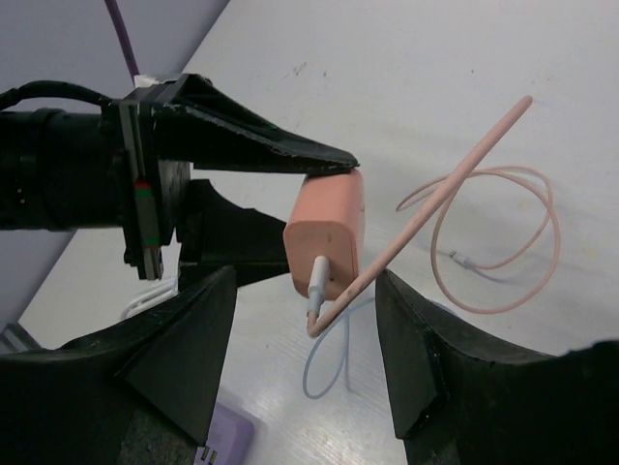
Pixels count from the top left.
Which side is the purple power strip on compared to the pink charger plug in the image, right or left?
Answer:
left
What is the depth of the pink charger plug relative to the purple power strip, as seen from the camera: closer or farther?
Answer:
closer
